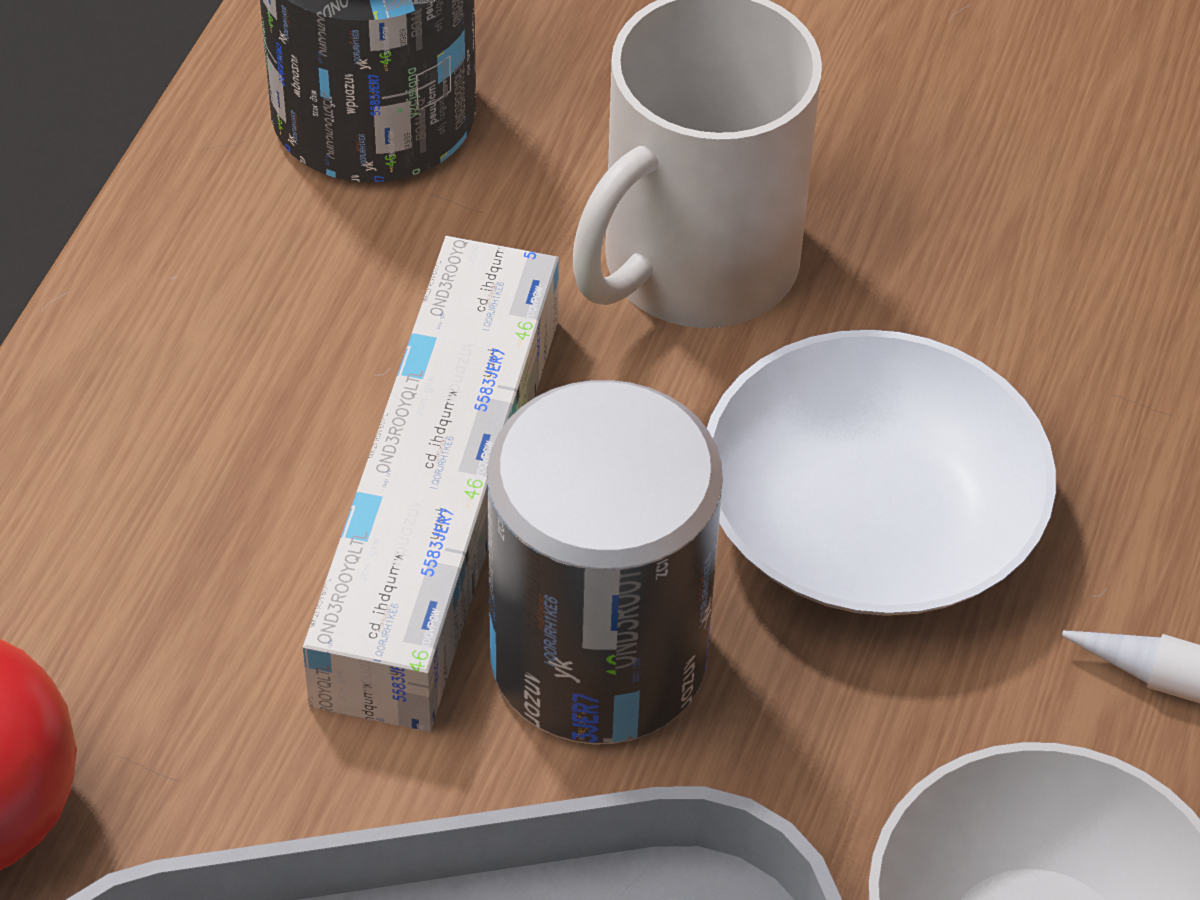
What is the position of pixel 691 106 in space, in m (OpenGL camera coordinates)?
(0.034, 0.129, -1.133)

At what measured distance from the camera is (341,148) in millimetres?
1145

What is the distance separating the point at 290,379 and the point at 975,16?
12.94 inches

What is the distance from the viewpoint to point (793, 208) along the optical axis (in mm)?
1096

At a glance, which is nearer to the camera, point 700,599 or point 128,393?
point 700,599

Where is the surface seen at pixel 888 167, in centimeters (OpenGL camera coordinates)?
(11.2, 11.0, -117.7)

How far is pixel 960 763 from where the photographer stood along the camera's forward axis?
968mm

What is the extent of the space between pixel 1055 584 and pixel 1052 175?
0.638 feet

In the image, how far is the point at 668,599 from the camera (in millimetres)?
953

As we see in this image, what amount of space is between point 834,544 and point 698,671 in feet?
0.267

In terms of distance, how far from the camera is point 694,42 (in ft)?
3.630

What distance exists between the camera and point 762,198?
1.075 meters

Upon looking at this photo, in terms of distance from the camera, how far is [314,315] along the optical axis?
1125 millimetres

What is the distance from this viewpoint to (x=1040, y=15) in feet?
4.034

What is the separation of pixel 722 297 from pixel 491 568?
0.183 metres

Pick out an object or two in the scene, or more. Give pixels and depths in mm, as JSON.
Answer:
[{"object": "bowl", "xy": [881, 472], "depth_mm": 1081}, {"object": "can", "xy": [602, 559], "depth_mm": 928}]

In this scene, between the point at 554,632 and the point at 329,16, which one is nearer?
the point at 554,632

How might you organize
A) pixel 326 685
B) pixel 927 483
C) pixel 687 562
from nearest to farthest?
pixel 687 562 → pixel 326 685 → pixel 927 483
